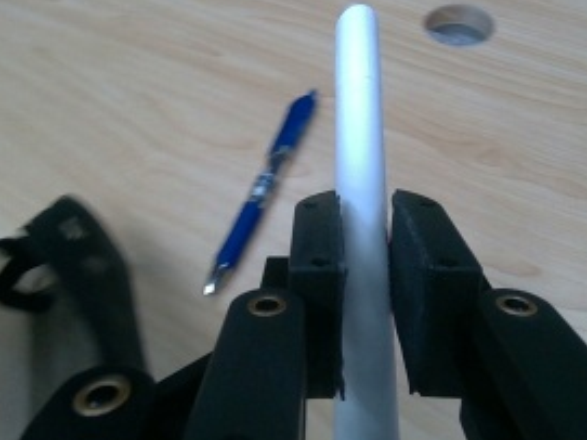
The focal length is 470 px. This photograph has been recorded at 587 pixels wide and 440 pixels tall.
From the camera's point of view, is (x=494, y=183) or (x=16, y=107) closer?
(x=494, y=183)

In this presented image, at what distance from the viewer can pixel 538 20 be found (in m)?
0.323

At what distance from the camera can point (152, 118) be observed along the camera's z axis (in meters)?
0.317

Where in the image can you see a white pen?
(358, 148)

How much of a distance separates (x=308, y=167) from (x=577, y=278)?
0.501 ft

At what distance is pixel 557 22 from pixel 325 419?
0.307 meters

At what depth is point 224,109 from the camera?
12.34 inches

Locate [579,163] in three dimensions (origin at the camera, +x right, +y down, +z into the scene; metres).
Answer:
(0.161, -0.032, 0.256)

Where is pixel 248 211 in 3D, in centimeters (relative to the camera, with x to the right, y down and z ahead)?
(-2.4, -0.5, 25.5)

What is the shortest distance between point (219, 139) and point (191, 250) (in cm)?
7.9

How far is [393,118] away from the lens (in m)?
0.291

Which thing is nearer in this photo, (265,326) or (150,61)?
(265,326)

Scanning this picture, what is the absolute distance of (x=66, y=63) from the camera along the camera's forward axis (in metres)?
0.360

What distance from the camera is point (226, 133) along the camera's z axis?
0.989ft

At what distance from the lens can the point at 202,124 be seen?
30.8 cm

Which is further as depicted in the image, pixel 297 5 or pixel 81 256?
pixel 297 5

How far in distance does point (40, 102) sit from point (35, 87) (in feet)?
0.060

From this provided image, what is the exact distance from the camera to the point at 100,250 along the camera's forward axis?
0.209 m
